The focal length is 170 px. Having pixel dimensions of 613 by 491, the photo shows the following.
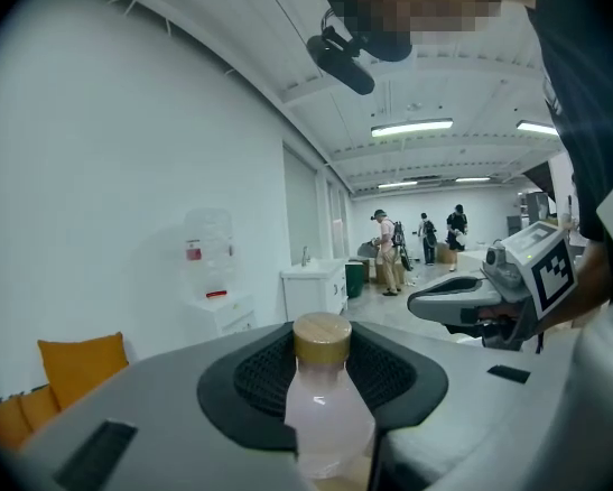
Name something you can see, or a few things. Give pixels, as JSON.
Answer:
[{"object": "container", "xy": [326, 423]}]

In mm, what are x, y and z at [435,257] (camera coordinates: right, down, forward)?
(4126, 390, 4564)

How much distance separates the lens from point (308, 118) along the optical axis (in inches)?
88.79

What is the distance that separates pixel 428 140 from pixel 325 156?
2.16 meters

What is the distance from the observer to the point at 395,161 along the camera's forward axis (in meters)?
3.76

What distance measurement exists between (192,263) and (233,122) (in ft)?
4.40

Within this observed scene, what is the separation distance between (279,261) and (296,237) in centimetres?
73.4

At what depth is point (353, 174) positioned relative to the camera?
185.77 inches

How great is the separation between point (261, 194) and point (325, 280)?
1117mm

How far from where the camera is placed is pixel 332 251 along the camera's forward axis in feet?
12.22

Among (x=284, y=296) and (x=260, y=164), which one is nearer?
(x=260, y=164)

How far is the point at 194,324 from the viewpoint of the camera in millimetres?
844

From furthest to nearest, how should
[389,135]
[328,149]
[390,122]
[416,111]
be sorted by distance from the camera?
[328,149]
[389,135]
[390,122]
[416,111]

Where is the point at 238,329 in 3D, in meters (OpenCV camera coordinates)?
(-0.400, 0.484, 0.891)

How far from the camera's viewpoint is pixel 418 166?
3925 mm

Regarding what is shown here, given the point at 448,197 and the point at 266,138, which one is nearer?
the point at 266,138

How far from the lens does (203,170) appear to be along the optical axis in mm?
1072

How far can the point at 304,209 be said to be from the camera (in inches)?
114.65
